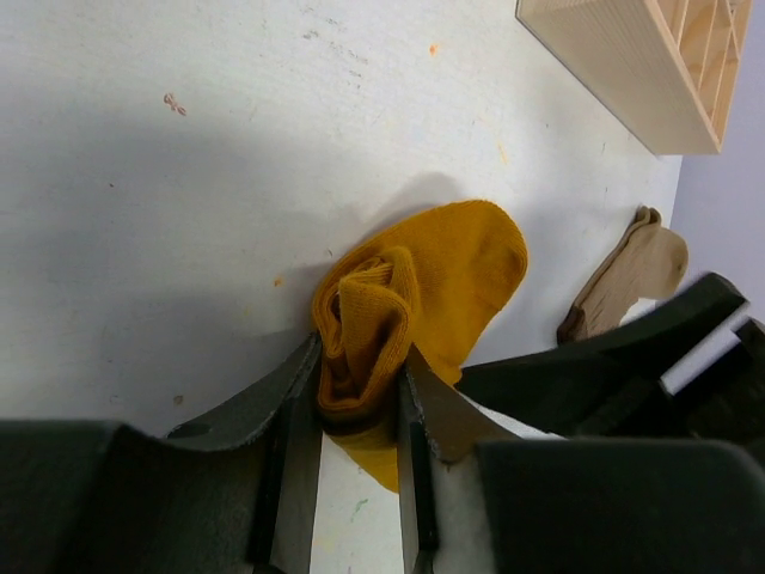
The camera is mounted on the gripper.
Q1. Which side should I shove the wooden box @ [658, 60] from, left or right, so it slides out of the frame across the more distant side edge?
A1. right

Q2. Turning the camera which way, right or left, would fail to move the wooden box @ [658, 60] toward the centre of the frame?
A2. left

